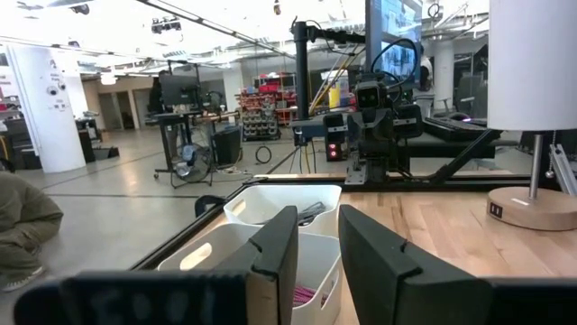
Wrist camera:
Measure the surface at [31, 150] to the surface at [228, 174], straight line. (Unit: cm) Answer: Roughly 328.3 centimetres.
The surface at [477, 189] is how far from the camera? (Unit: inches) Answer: 28.1 inches, roughly.
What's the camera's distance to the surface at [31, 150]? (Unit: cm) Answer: It's roughly 447.8 centimetres from the lens.
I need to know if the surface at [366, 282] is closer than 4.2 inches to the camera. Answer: yes
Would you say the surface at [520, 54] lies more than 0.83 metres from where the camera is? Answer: no
